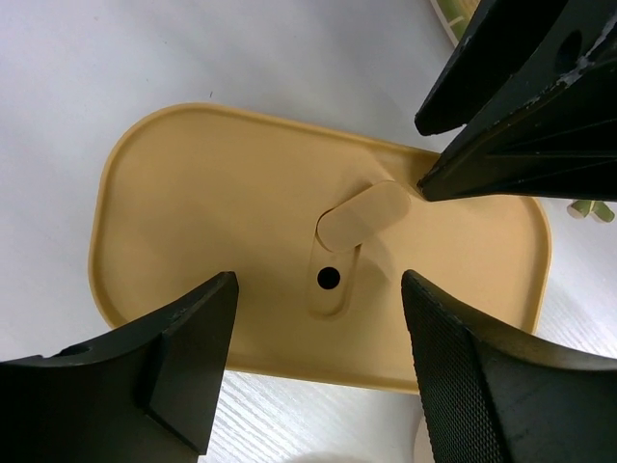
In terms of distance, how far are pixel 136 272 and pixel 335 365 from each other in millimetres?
89

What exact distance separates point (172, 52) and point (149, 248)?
0.336 ft

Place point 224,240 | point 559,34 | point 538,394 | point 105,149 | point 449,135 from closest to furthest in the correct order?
point 538,394 → point 559,34 → point 224,240 → point 105,149 → point 449,135

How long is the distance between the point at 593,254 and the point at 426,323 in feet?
0.556

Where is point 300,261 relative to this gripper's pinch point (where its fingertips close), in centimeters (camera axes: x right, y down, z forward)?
(-0.6, -0.7, 0.4)

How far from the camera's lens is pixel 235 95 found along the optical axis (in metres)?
0.190

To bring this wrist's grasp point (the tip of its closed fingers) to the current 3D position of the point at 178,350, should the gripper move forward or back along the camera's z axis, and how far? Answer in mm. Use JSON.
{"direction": "back", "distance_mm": 56}

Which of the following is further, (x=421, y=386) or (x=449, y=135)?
(x=449, y=135)

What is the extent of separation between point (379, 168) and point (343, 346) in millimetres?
76

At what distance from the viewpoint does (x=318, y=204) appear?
15.1 centimetres

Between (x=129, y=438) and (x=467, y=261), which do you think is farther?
(x=467, y=261)

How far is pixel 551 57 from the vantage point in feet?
0.293

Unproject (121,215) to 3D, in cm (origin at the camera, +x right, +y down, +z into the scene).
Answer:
(-7.4, -0.6, 14.4)

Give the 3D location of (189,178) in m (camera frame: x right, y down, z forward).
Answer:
(-0.048, -0.021, 0.145)

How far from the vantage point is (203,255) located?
148 millimetres

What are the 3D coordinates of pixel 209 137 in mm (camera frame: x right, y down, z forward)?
(-40, -37, 145)

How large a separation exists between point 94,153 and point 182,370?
136 millimetres

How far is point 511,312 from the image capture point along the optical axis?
163mm

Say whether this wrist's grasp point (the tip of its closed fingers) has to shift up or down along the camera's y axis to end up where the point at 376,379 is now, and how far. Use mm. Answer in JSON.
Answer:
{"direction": "down", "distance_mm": 45}

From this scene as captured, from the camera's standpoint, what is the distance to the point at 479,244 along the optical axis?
0.159m

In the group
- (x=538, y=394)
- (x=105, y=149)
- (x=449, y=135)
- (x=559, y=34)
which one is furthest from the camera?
(x=449, y=135)

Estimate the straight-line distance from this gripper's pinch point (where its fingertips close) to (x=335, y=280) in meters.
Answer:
0.012

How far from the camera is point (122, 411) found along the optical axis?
0.222ft

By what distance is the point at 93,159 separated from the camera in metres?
0.183

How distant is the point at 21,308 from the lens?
184 millimetres

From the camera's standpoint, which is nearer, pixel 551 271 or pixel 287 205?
pixel 287 205

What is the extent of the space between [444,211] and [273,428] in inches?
5.85
